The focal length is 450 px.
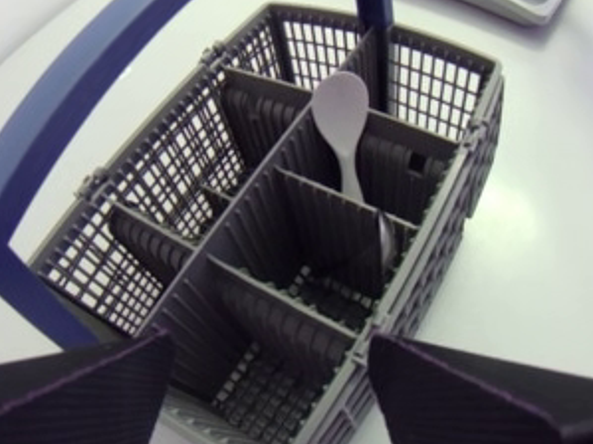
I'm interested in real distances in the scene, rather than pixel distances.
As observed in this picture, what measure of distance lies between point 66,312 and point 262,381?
15.8 cm

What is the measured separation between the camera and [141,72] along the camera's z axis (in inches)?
17.19

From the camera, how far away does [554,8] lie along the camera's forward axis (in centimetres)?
36.6

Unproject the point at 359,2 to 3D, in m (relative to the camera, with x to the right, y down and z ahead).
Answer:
(0.035, -0.117, 0.219)

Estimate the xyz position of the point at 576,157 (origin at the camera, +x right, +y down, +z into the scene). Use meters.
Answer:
(0.223, -0.052, 0.307)

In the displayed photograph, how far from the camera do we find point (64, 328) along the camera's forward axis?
0.118 m

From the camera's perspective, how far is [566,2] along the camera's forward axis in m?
0.413

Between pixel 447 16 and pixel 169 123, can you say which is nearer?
pixel 169 123

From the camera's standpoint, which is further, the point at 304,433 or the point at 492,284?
the point at 492,284

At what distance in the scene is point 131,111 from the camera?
15.96 inches

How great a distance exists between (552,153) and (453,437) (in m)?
0.319

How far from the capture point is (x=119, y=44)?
92 millimetres

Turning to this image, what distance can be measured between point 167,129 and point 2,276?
0.153 meters

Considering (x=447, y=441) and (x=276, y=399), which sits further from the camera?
(x=276, y=399)

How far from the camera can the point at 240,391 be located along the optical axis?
0.818 ft

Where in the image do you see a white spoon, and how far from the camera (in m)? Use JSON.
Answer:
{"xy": [342, 115], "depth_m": 0.207}

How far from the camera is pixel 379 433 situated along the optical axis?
0.233 meters

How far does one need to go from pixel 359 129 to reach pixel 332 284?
0.100m
